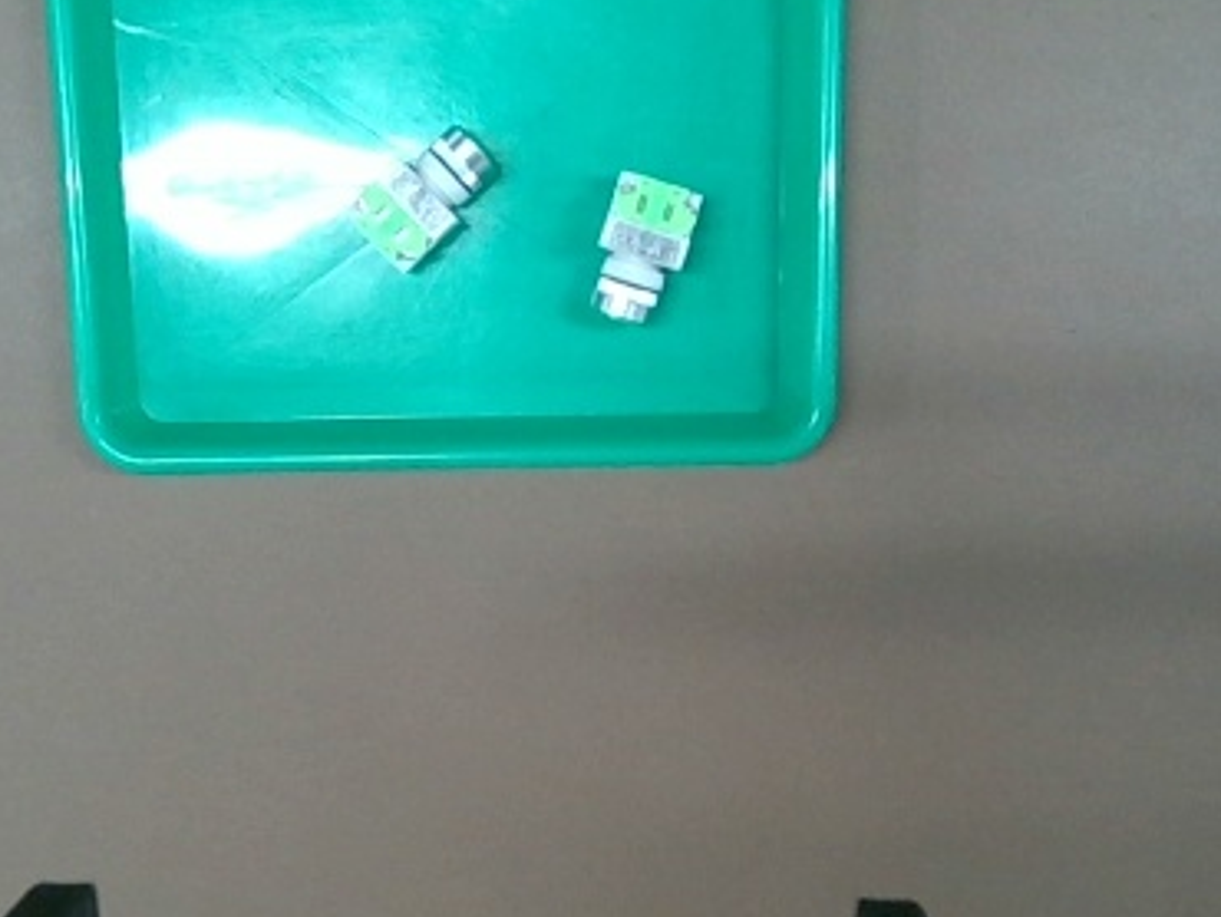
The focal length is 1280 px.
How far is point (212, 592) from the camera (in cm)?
60.6
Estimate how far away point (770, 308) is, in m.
0.585
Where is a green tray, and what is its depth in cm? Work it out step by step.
Position in the image: (265, 37)
Endpoints: (68, 177), (837, 162)
Span in the image = sqrt((837 - 68)^2 + (177 - 162)^2) = 769 px
Actual span ≈ 33.4 cm
Depth = focal length * actual span / span in the image = 1280 * 33.4 / 769 = 55.6 cm
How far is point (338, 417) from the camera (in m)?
0.594
